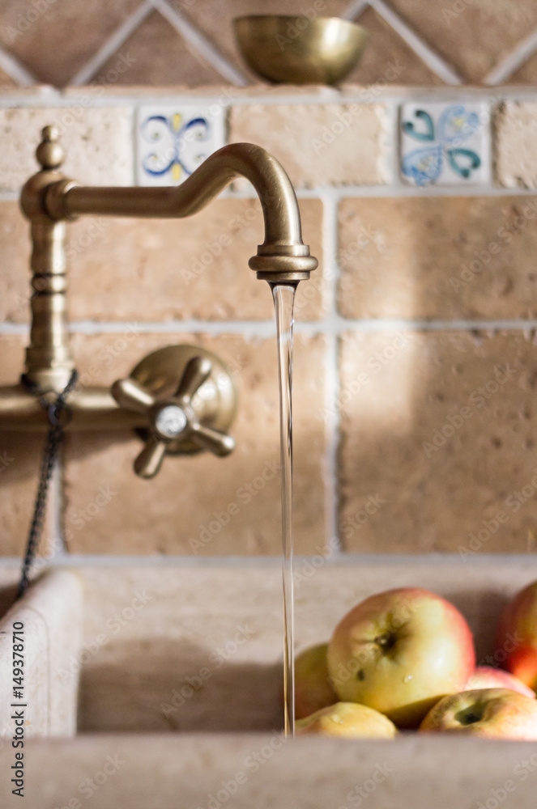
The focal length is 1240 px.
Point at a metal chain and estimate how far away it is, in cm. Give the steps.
Location: (48, 466)
Opposite edges: (20, 597), (74, 370)
Span in pixels = √((74 - 20)² + (597 - 370)²) = 233 px
Real span ≈ 13.5 cm
Depth = focal length × real span / span in pixels = 1240 × 13.5 / 233 = 71.8 cm
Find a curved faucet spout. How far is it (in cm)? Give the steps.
Location: (198, 194)
Opposite edges: (53, 184), (298, 218)
Span in pixels = √((298 - 53)² + (218 - 184)²) = 247 px
Real span ≈ 12.0 cm
Depth = focal length × real span / span in pixels = 1240 × 12.0 / 247 = 60.2 cm
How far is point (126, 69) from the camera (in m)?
0.772
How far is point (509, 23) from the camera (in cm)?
76.0
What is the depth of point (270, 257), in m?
0.565
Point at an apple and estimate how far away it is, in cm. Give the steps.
Location: (401, 654)
Opposite edges: (330, 671), (470, 636)
Span in pixels = √((470 - 330)² + (671 - 636)²) = 144 px
Real span ≈ 7.5 cm
Depth = focal length × real span / span in pixels = 1240 × 7.5 / 144 = 64.6 cm
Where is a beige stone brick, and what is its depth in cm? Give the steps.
Location: (204, 472)
Opposite edges: (68, 504), (323, 424)
Span in pixels = √((323 - 68)² + (504 - 424)²) = 267 px
Real span ≈ 16.7 cm
Depth = focal length × real span / span in pixels = 1240 × 16.7 / 267 = 77.6 cm
